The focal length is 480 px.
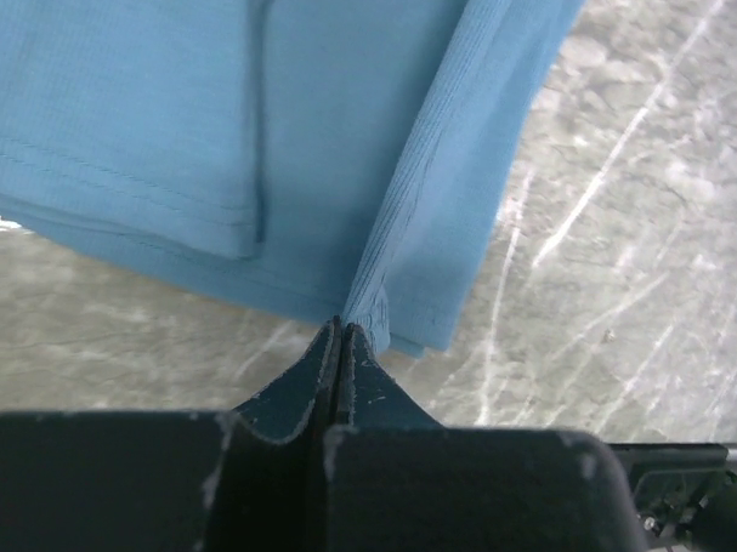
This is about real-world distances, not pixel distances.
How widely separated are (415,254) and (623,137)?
0.132 metres

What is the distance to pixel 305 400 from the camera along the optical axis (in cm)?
8.5

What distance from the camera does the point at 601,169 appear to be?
0.799 ft

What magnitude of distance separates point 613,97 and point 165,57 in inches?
8.07

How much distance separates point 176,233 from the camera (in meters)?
0.162

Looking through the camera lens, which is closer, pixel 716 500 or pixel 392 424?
pixel 392 424

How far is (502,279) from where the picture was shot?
238 millimetres

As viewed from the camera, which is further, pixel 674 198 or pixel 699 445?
pixel 699 445

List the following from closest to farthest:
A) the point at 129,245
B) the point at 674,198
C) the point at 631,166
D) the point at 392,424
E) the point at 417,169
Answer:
1. the point at 392,424
2. the point at 129,245
3. the point at 417,169
4. the point at 631,166
5. the point at 674,198

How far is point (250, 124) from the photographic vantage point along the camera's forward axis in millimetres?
162

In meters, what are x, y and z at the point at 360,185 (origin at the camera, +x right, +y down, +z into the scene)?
(-0.003, -0.036, 0.188)

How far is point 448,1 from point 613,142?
12.0 centimetres

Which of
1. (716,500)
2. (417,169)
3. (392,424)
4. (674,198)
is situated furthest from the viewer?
(716,500)

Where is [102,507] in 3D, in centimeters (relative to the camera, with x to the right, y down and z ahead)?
(-1.7, 1.5, 3.0)

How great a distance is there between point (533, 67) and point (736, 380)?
308mm

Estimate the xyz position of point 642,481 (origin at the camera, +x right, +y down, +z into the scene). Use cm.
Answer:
(19.1, 14.3, 32.8)

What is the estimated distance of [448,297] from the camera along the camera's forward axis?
0.724 ft

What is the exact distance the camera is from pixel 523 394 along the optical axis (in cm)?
26.8

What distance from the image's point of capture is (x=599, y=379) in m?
0.291

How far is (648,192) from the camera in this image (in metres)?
0.262

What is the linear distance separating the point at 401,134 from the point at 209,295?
9.7cm

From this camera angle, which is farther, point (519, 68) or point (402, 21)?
point (519, 68)

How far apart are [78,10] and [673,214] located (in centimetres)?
29.9
